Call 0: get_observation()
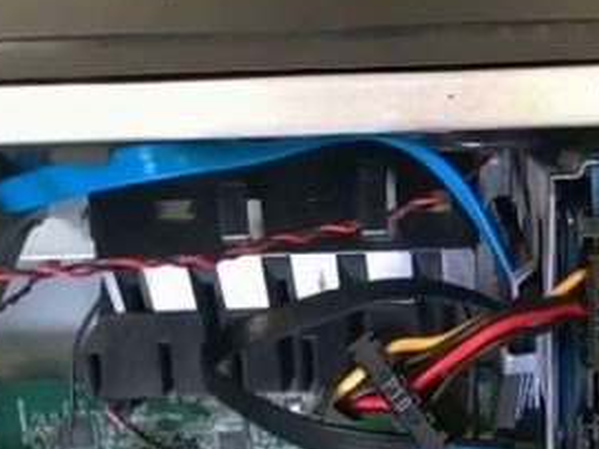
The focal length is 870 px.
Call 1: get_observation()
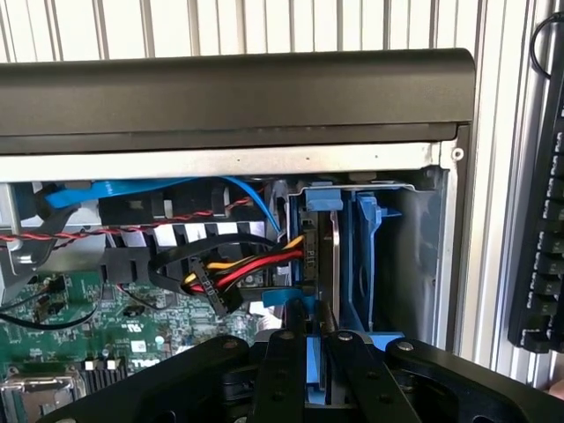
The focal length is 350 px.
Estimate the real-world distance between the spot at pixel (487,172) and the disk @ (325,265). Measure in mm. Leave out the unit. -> 233
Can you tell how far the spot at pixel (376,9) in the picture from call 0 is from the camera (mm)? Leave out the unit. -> 158
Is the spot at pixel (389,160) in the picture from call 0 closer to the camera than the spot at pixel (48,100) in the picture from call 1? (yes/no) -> no
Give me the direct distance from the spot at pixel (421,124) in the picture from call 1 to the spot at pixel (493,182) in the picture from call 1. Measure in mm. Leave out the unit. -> 230
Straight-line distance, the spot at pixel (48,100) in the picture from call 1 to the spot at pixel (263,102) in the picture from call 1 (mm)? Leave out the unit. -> 87
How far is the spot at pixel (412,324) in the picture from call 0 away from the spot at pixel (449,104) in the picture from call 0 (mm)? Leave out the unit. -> 98
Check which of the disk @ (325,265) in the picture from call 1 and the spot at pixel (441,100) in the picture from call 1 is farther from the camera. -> disk @ (325,265) in the picture from call 1
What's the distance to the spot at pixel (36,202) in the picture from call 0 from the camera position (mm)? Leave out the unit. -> 197
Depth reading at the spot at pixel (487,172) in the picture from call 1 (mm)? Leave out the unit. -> 319
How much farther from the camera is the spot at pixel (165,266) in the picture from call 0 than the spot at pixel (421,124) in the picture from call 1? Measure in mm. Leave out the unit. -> 111
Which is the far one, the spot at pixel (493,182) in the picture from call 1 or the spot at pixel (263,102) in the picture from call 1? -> spot at pixel (493,182) in the picture from call 1
